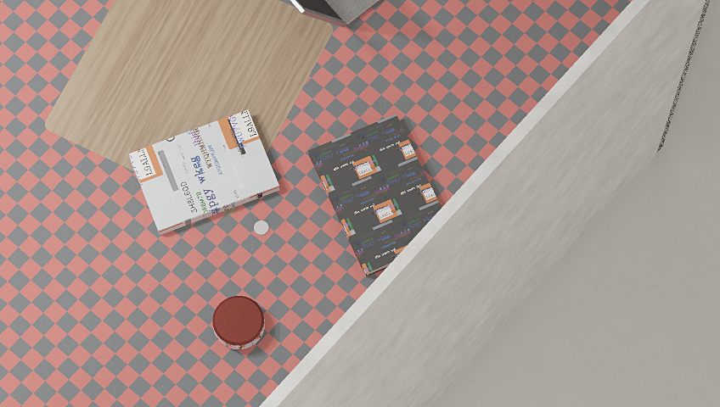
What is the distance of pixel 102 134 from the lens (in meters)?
4.30

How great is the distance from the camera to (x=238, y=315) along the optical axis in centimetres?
416.4

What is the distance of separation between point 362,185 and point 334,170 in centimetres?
5.4

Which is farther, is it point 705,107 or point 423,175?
point 705,107

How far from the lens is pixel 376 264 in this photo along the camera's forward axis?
13.801ft

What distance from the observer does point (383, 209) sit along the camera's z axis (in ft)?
13.90

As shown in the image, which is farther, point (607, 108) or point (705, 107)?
point (705, 107)

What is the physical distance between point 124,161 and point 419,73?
525 mm

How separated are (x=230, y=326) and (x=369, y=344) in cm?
27.1

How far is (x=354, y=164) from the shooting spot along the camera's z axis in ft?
13.99

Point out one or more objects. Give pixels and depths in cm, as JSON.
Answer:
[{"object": "can", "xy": [239, 322], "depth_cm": 416.0}]

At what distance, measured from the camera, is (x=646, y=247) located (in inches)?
198.69

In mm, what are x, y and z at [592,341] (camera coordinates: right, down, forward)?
(457, 272, 4985)

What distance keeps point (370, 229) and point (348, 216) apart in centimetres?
4.3

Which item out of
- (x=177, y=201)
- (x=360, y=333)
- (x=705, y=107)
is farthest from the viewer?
(x=705, y=107)

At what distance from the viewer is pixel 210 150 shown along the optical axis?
426.8 centimetres

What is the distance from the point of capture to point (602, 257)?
504.0 cm

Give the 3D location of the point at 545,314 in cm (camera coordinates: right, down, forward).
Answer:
(36.7, 21.9, 500.3)
